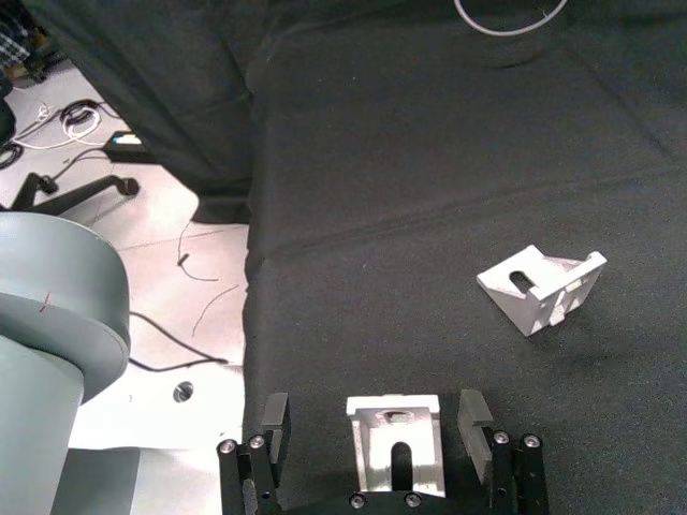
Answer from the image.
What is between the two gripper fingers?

A silvery bracket with a slot

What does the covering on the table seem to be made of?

It seems to be made of dark fabric.

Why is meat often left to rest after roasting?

Resting helps the meat hold on to its juices when it is cut.

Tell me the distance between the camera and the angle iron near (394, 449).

6.9 inches

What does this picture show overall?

A robot gripper reaches over a table covered in dark cloth with two silvery metal brackets on it, while cables and a chair base are visible on the floor to the left.

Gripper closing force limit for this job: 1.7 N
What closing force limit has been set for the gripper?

The closing force limit is 1.7 N.

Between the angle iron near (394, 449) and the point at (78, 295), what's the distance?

8.7 inches

